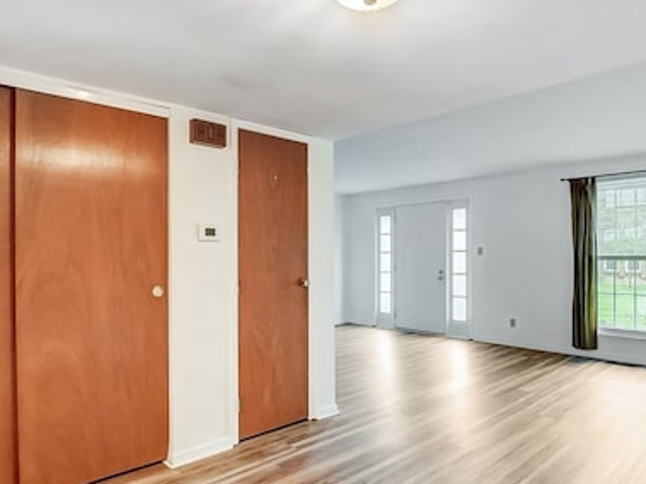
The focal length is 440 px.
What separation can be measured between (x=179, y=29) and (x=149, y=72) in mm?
525

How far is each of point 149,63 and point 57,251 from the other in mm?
1098

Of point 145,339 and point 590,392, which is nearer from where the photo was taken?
point 145,339

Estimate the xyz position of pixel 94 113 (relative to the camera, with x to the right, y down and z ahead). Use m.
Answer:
(-1.29, -0.72, 2.50)

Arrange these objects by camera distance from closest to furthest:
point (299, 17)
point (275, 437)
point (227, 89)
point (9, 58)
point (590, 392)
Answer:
point (299, 17) → point (9, 58) → point (227, 89) → point (275, 437) → point (590, 392)

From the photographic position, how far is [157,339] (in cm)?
269

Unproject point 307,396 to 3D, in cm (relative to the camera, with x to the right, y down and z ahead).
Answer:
(-13, 123, 347)

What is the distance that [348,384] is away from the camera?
4.46 metres

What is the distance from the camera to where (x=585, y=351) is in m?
5.54

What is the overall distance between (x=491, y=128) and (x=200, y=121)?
8.55ft

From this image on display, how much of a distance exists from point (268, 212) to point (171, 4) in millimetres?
1750

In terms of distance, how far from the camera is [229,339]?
9.88 feet

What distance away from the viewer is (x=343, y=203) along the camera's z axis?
8.58 m

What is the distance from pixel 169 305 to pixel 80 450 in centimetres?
92

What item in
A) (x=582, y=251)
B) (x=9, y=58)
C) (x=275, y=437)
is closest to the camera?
(x=9, y=58)

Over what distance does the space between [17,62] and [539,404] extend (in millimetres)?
4330

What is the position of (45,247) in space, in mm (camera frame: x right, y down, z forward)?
(-1470, 36, 2307)

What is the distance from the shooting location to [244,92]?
2587 millimetres

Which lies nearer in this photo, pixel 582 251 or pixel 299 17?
pixel 299 17

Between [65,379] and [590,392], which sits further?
[590,392]

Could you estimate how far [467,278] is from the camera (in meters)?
6.80

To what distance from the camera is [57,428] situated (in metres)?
2.31

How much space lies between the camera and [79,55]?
2090 millimetres
